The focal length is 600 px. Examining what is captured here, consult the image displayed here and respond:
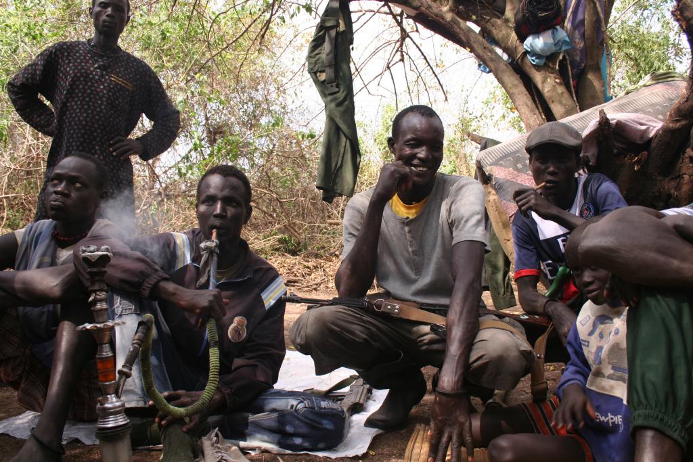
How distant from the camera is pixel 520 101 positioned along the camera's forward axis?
5.34 metres

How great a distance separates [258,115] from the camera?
860cm

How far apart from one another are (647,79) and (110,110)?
3441 millimetres

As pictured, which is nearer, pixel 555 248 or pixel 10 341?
pixel 10 341

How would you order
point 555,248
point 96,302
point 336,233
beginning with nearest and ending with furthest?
point 96,302 → point 555,248 → point 336,233

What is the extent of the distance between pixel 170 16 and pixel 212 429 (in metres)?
4.86

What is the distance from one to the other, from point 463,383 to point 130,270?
1329 mm

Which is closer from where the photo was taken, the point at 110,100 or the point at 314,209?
the point at 110,100

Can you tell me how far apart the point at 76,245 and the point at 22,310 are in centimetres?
33

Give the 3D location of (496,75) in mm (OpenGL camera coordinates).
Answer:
(1355, 1407, -5457)

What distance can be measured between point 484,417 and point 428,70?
19.1 feet

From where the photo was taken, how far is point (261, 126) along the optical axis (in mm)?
8148

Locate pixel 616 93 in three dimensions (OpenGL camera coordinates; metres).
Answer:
(4.01, 2.05, -8.96)

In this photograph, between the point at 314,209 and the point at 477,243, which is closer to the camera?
the point at 477,243

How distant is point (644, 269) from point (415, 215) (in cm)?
125

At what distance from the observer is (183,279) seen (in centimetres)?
259

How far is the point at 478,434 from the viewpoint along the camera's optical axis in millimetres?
2143

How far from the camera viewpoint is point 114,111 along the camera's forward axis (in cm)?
326

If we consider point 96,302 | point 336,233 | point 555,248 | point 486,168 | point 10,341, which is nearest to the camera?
point 96,302

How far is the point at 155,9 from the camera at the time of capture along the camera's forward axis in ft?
22.7

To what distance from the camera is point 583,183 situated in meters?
2.93

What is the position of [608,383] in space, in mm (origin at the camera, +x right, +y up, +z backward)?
(781, -455, -1803)

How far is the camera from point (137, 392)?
7.58ft
